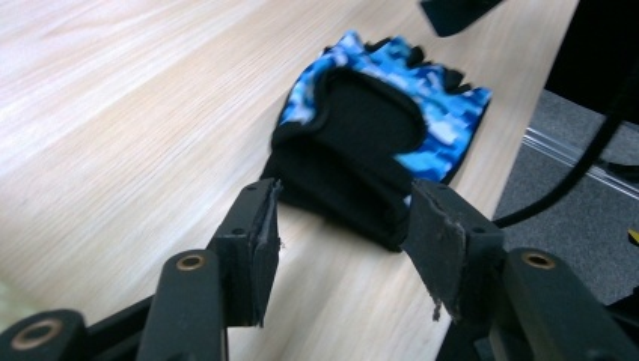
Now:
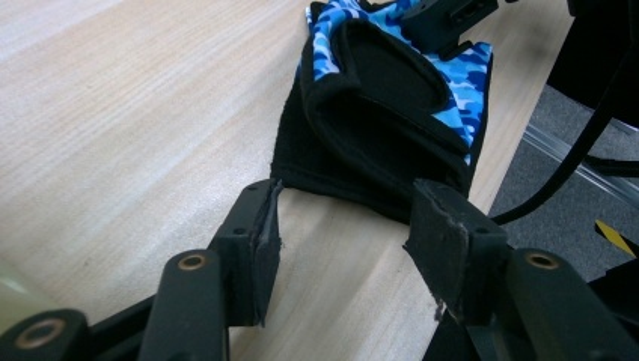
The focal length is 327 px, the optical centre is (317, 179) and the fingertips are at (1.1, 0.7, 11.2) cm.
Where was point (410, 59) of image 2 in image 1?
[395, 99]
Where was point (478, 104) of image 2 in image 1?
[463, 143]
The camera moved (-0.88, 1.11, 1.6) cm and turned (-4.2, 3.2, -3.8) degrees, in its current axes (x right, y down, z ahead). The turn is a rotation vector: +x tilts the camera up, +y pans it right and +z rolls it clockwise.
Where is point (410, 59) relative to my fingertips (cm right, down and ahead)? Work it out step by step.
Match in image 1: (395, 99)
Lens distortion: small
Without the rotation = (395, 99) rotated by (4.2, -3.2, 3.8) degrees = (383, 79)
Parallax in x = 383 - 410 = -27 px
Pixels from centre = 383 - 317 = 66 px
Depth = (focal length * move right - pixels from centre * move ahead) / parallax = (327 * (-0.88) - 66 * 1.6) / (-27) = (-287.76 - 105.6) / (-27) = -393.36 / (-27) = 14.6 cm
Right of the camera = (x - centre x) * depth / focal length = (410 - 317) * 14.6 / 327 = 4.2 cm
Down from the camera = (y - centre y) * depth / focal length = (59 - 179) * 14.6 / 327 = -5.4 cm
From the fingertips = (right, down, depth) - fingertips = (4.2, -5.4, 14.6) - (1.1, 0.7, 11.2) = (3.1, -6.1, 3.4) cm
Between the fingers? no
